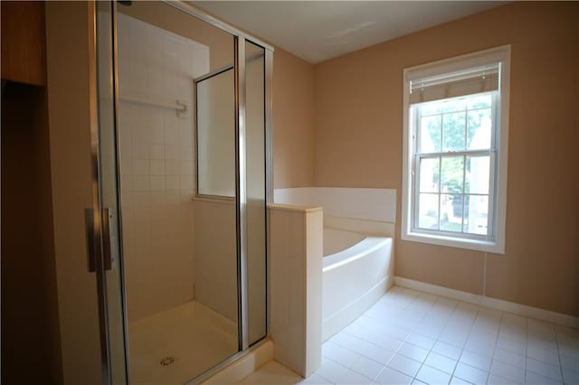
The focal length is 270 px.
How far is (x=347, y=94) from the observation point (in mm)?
3070

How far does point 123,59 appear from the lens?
1924 millimetres

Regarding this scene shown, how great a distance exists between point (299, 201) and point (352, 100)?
1.30 metres

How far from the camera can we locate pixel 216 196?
2209 mm

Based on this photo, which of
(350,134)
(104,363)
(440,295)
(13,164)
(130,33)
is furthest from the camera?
(350,134)

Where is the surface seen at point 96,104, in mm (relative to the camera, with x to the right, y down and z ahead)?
(-685, -313, 958)

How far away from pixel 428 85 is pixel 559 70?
2.89 feet

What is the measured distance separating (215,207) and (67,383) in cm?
127

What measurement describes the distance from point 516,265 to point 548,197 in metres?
0.59

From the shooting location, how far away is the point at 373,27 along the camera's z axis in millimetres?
2488

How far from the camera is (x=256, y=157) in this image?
1.62m

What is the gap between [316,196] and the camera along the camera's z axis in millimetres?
3400

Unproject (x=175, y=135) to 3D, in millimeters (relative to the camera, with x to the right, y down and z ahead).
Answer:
(-928, -469, 2207)

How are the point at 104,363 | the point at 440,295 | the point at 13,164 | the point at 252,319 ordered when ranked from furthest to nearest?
the point at 440,295 > the point at 252,319 > the point at 13,164 > the point at 104,363

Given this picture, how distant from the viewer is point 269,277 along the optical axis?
1692mm

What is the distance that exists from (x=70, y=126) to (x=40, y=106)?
0.29 metres

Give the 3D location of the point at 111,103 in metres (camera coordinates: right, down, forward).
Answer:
(-0.66, -0.33, 1.00)

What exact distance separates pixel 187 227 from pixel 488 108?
2759 millimetres

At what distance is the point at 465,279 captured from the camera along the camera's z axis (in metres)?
2.42

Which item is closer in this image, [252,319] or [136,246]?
[252,319]

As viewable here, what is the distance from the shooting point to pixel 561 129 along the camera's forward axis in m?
1.98

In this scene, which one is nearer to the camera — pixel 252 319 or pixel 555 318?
pixel 252 319

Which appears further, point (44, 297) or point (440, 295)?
point (440, 295)
